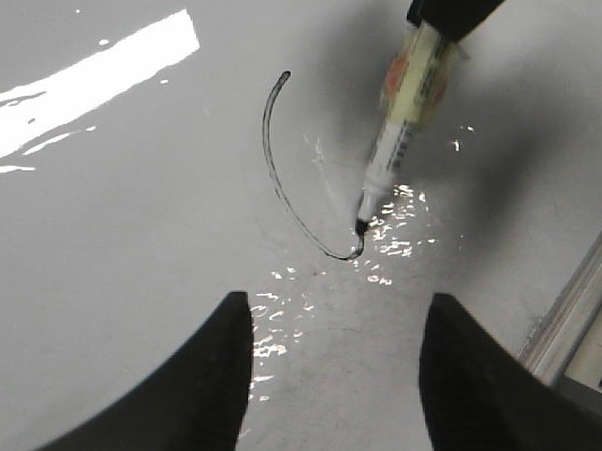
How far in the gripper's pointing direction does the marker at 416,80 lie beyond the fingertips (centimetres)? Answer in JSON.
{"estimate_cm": 13.6}

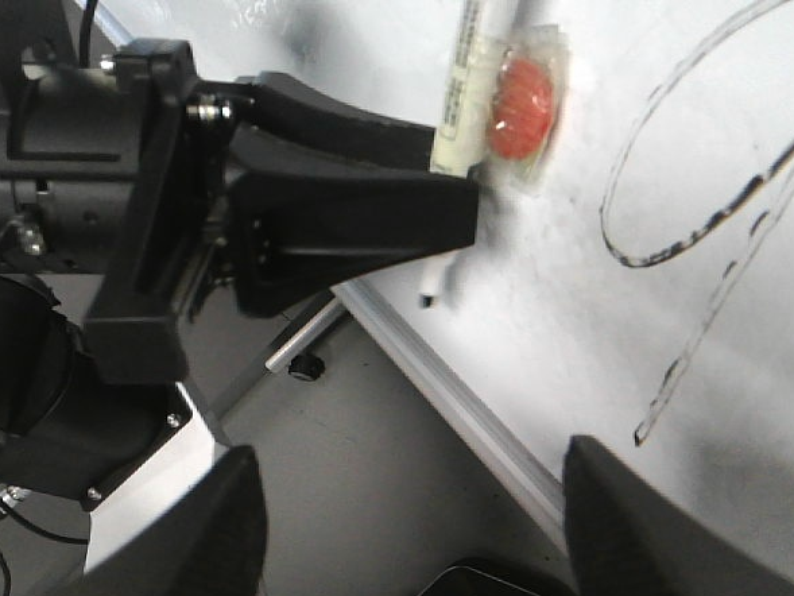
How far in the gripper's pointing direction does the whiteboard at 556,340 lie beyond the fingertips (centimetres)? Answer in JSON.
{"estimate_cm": 10.5}

